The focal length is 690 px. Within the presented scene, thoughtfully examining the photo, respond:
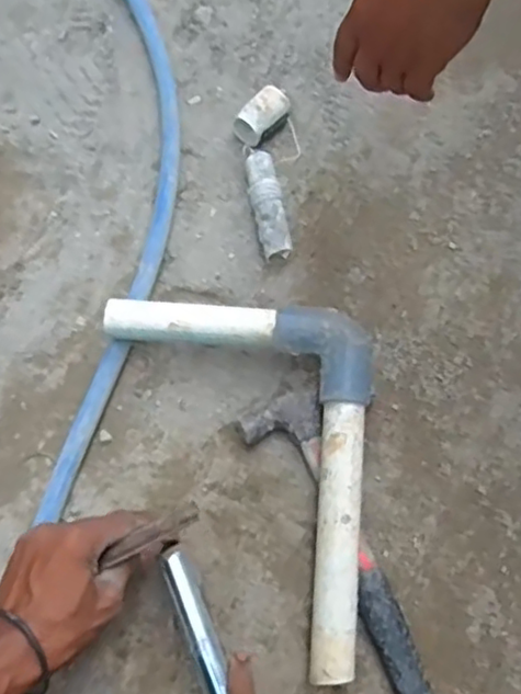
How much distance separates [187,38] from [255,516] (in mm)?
479

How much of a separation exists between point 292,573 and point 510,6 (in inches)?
24.53

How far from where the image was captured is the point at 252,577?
537mm

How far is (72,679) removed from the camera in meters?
0.50

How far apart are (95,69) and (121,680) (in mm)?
553

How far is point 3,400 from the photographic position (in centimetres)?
57.9

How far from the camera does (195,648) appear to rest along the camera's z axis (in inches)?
19.05

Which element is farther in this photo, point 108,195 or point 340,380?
point 108,195

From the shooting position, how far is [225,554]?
542 millimetres

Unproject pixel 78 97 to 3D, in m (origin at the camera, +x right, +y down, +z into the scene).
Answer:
(-0.177, -0.243, 0.675)

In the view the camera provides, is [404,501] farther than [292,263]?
No

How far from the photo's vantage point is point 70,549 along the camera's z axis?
0.42 meters

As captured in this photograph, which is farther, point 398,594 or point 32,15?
point 32,15

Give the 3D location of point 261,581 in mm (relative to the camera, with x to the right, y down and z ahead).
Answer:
(1, 184, 537)

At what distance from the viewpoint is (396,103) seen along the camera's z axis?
0.70 m

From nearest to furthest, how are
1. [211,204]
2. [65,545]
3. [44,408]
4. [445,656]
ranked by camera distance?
1. [65,545]
2. [445,656]
3. [44,408]
4. [211,204]

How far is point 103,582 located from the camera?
17.35 inches

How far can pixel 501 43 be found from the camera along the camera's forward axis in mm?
726

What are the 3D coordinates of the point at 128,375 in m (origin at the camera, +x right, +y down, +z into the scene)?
(-0.113, 0.024, 0.589)

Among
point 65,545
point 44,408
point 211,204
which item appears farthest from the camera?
point 211,204

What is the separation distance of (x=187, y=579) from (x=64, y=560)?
0.363 ft

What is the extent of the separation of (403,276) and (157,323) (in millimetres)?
232

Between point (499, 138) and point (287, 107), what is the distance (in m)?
0.22
